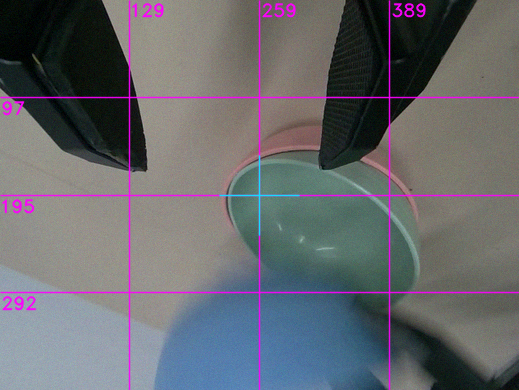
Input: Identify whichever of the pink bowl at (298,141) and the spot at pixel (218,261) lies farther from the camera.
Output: The spot at pixel (218,261).
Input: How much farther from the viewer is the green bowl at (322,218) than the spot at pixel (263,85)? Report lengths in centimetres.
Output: 4.8 cm.
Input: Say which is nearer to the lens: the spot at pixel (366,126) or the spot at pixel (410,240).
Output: The spot at pixel (366,126).
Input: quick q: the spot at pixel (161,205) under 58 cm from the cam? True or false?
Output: True.
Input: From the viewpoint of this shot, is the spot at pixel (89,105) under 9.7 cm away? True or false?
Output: True.
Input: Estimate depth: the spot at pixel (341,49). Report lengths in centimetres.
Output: 7.6 cm.
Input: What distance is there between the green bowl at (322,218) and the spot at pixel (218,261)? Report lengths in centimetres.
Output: 17.8 cm.
